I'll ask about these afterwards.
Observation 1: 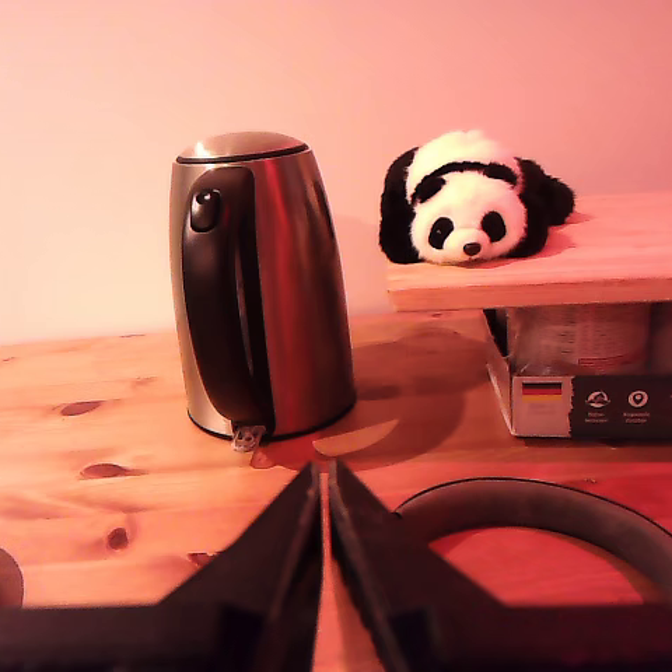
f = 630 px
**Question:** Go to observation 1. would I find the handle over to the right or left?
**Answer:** left

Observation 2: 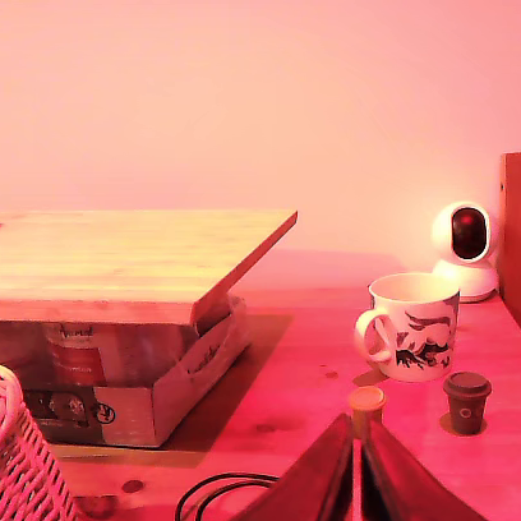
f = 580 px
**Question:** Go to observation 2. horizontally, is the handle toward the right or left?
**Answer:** right

